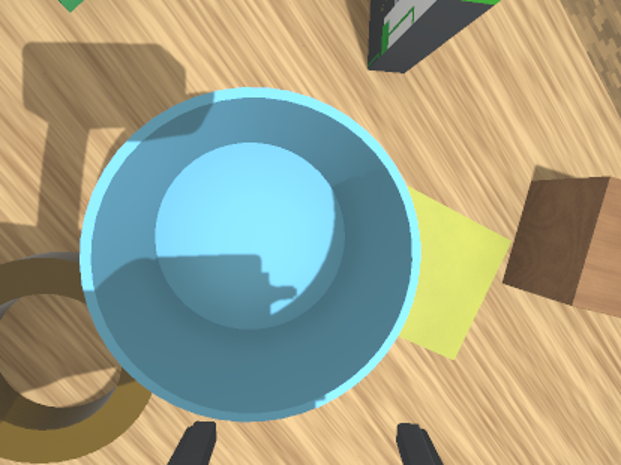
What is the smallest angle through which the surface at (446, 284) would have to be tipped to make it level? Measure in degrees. ~0 degrees
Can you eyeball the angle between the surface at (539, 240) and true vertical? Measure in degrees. ~0 degrees
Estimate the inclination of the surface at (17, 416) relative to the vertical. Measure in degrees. ~0 degrees
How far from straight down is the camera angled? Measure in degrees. ~11 degrees
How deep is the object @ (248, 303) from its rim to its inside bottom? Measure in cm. ~9 centimetres
